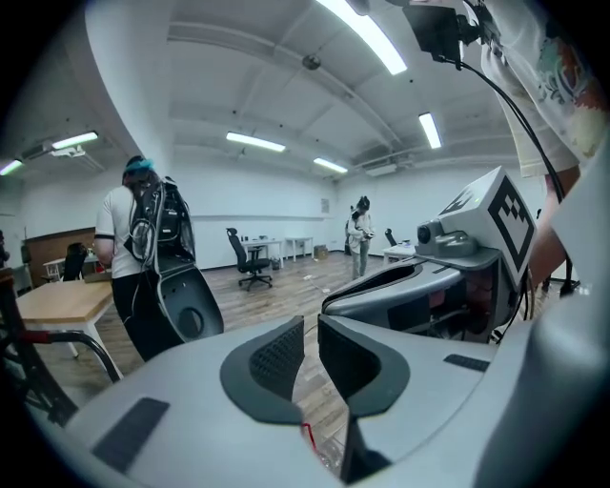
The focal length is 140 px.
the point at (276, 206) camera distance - 454 cm
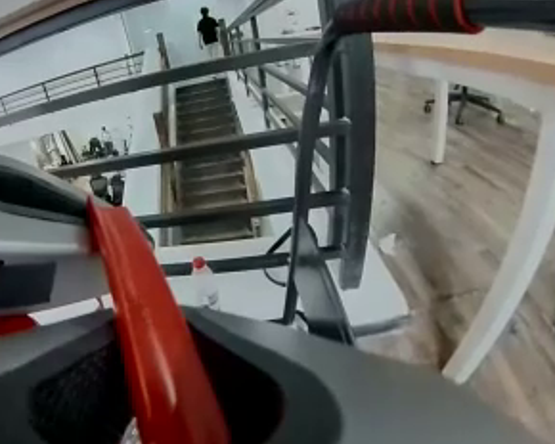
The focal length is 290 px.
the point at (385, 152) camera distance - 204 cm
